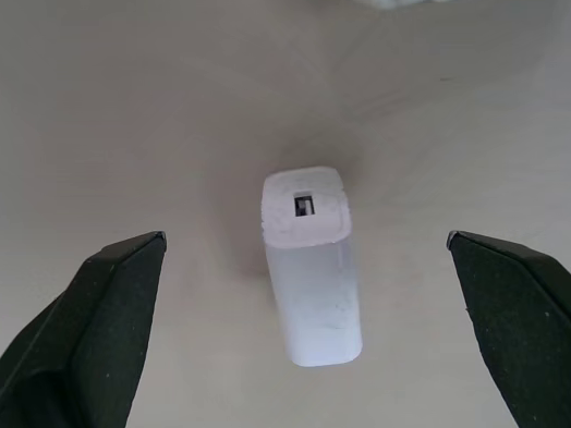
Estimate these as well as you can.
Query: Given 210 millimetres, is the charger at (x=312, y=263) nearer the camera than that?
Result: Yes.
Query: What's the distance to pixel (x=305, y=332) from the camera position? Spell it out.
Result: One hundred twenty-seven millimetres.
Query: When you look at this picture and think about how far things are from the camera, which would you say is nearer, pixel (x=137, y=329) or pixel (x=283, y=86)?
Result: Pixel (x=137, y=329).
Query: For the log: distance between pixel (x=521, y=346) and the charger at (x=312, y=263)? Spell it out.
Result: Fifty-one millimetres.
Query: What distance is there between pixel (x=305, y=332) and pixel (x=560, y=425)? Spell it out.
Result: Seventy millimetres.
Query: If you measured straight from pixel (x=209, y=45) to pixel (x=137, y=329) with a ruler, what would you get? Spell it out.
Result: Seventy-four millimetres.
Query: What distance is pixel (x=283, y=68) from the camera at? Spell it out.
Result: One hundred sixteen millimetres.
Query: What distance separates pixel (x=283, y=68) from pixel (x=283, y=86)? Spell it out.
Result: Five millimetres.
